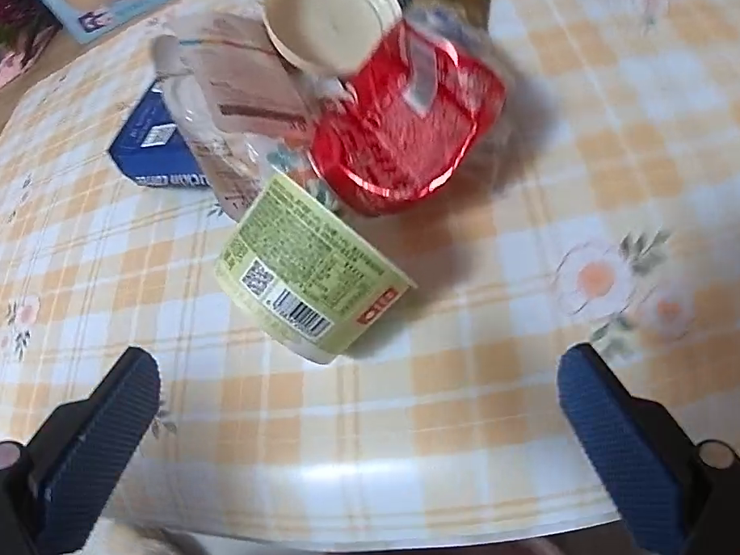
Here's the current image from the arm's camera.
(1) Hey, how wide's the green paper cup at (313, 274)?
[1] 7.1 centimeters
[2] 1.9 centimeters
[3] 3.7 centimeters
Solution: [1]
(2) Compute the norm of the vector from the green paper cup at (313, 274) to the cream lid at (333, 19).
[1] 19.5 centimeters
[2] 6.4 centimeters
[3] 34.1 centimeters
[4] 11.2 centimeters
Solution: [1]
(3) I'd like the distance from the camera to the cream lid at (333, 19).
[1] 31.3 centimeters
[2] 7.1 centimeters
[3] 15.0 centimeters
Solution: [1]
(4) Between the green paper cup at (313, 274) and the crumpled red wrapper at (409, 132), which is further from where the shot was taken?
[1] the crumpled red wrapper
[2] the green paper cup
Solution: [1]
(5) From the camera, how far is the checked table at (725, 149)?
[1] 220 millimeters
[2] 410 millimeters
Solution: [1]
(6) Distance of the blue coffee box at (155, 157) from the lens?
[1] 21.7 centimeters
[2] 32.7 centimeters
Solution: [2]
